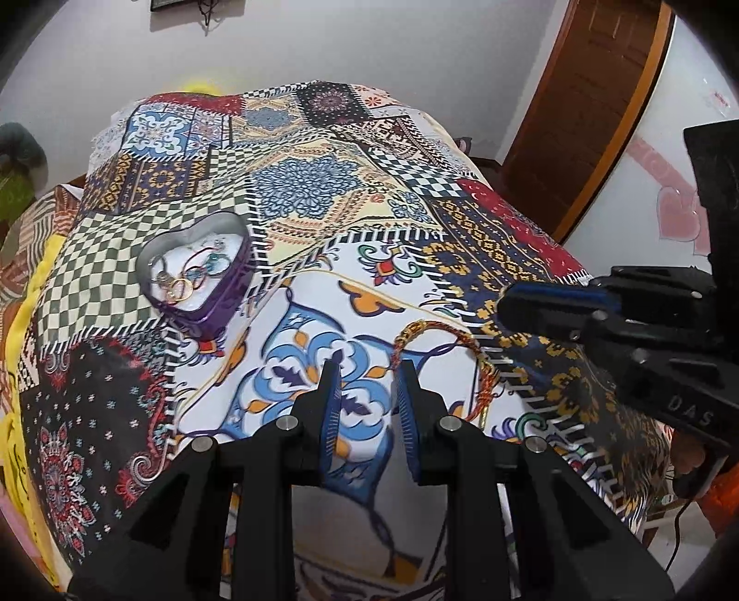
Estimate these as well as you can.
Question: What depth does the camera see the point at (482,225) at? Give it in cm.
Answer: About 29 centimetres

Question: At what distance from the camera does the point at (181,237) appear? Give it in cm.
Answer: About 20 centimetres

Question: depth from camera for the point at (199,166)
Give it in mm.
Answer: About 346 millimetres

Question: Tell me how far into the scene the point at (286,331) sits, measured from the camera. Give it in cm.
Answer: About 15 centimetres

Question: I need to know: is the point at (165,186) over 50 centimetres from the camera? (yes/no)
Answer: No

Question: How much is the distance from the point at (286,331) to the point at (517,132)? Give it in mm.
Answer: About 2263 millimetres

